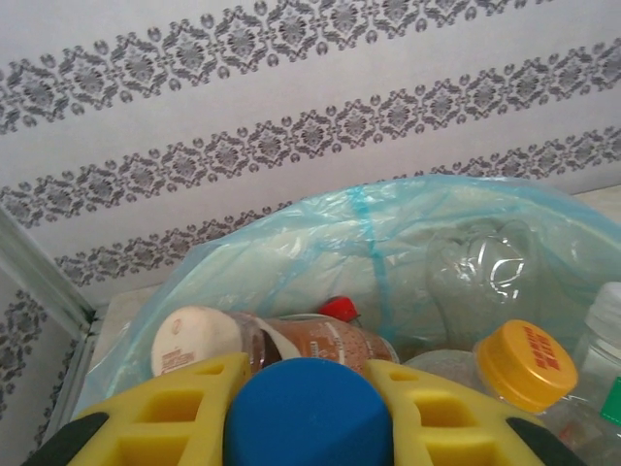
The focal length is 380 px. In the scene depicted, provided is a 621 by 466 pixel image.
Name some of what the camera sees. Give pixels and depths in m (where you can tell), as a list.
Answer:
- blue cap (309, 413): 0.065 m
- brown-labelled bottle (310, 345)

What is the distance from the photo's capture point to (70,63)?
0.42 metres

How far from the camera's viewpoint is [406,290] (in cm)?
29.0

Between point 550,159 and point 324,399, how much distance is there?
67.2 cm

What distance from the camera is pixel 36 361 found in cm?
54.9

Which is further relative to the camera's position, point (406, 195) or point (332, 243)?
point (332, 243)

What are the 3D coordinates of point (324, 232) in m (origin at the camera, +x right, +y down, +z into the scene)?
(0.014, -0.002, 0.258)

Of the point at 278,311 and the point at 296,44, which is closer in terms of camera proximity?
the point at 278,311

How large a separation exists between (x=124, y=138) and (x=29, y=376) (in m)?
0.36

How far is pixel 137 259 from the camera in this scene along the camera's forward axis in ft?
2.02

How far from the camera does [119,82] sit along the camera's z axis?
0.44 meters

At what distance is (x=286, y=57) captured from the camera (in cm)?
44.5

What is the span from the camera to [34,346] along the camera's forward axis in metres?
0.55

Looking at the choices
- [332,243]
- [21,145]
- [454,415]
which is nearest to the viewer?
[454,415]

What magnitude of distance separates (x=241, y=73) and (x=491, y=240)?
35.6 centimetres

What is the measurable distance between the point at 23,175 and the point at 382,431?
1.925 feet

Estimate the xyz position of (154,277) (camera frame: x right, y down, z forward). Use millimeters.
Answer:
(-253, 69, 646)

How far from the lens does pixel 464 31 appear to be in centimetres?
45.2
